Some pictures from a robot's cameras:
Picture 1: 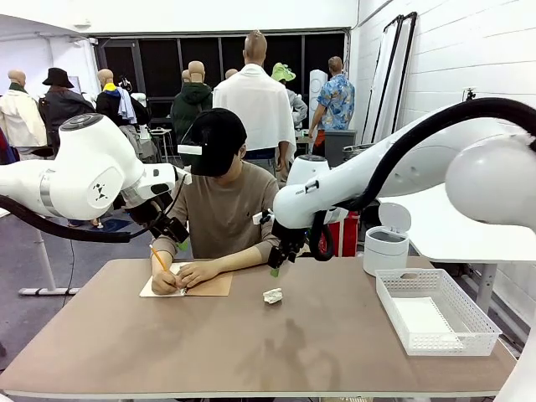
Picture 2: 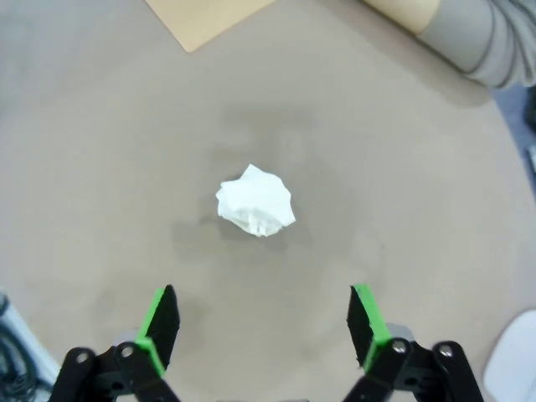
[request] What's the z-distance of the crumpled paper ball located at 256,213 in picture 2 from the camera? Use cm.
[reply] about 23.0 centimeters
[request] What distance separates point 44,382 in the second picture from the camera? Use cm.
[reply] about 43.7 centimeters
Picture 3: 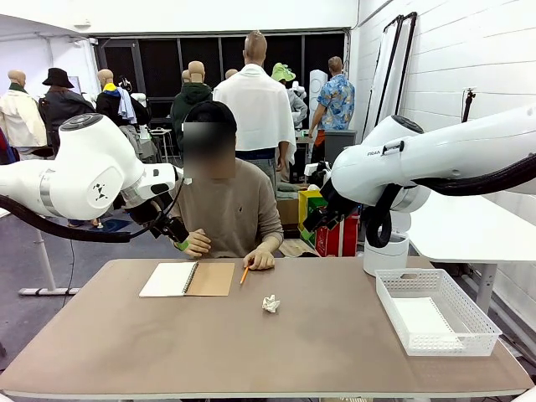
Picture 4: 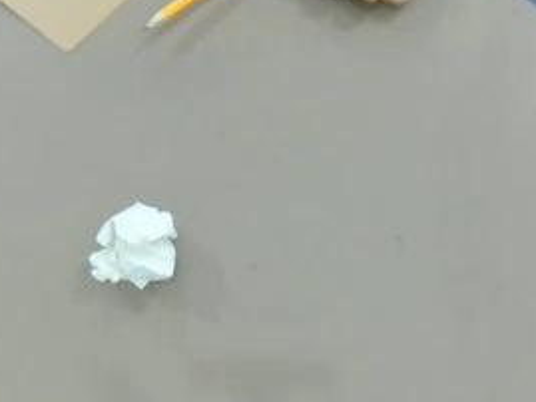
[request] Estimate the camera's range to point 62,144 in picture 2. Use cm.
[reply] about 24.7 centimeters
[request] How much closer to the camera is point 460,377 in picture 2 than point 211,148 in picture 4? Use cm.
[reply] 38.0 centimeters
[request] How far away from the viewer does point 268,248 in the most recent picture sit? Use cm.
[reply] about 43.0 centimeters
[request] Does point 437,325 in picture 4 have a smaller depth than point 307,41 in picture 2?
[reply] no
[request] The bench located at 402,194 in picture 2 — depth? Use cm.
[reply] about 26.4 centimeters
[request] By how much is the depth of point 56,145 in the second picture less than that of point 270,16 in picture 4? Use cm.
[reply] 23.4 centimeters
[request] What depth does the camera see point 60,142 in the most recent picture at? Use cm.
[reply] about 44.9 centimeters
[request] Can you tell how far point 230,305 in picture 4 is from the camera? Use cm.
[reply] about 41.8 centimeters
